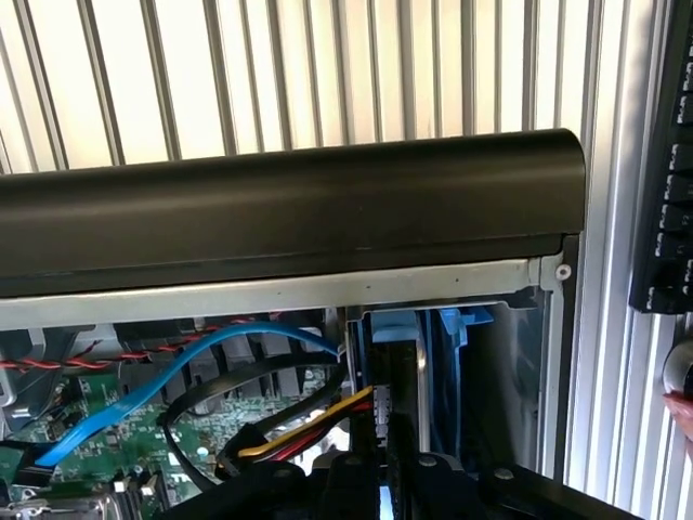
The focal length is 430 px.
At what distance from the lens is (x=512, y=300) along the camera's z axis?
150 mm

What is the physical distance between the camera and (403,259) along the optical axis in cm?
13.2

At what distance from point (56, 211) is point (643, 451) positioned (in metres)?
0.442

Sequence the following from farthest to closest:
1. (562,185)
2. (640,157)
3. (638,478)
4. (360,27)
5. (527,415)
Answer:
(638,478) > (640,157) > (360,27) > (527,415) > (562,185)

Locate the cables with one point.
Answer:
(309, 420)

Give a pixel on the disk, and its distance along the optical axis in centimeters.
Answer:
[396,373], 16.0 centimeters

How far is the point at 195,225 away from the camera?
0.129 metres

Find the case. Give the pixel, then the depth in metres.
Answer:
(293,217), 0.128 metres

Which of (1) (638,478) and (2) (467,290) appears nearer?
(2) (467,290)

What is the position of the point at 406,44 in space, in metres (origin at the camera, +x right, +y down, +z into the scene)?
(0.039, -0.142, 0.273)

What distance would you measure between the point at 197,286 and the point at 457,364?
0.112 metres

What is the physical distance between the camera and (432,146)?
13.1 centimetres

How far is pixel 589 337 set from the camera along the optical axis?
1.070 ft

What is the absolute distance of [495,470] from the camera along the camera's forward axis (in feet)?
0.321

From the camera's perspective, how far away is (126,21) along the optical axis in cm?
26.9

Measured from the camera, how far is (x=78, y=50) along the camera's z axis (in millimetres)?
274

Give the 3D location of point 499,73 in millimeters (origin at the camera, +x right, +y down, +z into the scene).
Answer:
(101, -125, 277)

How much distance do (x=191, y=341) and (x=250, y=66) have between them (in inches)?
7.29

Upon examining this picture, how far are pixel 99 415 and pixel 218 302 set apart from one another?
0.096 meters

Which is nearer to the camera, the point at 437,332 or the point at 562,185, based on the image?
the point at 562,185
